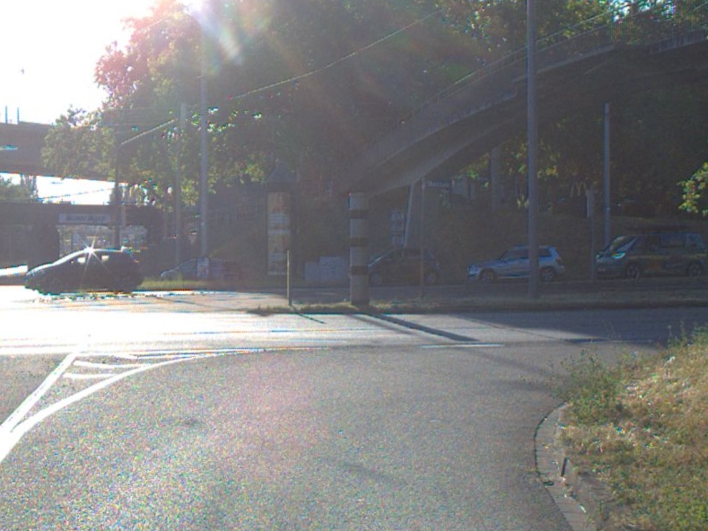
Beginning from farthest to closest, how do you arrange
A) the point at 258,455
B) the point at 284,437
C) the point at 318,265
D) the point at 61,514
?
the point at 318,265 → the point at 284,437 → the point at 258,455 → the point at 61,514

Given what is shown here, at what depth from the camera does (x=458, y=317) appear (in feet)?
99.3

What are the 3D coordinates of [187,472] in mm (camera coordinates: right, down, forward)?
(-1138, 1353, 9899)

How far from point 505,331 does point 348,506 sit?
57.6ft

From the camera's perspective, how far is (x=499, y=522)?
8.39 meters

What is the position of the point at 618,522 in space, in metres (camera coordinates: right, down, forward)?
(1.44, 1.34, 8.11)

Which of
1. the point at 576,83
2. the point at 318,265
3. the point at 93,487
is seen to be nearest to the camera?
the point at 93,487

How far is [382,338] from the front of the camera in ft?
78.4

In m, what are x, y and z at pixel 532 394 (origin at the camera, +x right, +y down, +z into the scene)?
(1.89, 1.31, 15.71)

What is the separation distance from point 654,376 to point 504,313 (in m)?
16.4

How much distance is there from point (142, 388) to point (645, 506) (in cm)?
826

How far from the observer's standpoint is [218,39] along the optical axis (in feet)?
255

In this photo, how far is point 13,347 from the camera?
2136cm

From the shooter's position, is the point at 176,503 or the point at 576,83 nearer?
the point at 176,503

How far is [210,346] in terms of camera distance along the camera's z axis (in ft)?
71.1

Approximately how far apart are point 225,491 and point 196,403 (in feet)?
17.0

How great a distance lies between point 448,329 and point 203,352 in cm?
707

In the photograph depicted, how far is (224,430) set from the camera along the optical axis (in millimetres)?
12027

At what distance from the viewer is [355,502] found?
8852 millimetres

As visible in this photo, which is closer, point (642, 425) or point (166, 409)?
point (642, 425)

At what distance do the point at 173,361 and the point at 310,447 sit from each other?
7.98m

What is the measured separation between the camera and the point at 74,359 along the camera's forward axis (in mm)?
18978

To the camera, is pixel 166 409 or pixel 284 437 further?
pixel 166 409
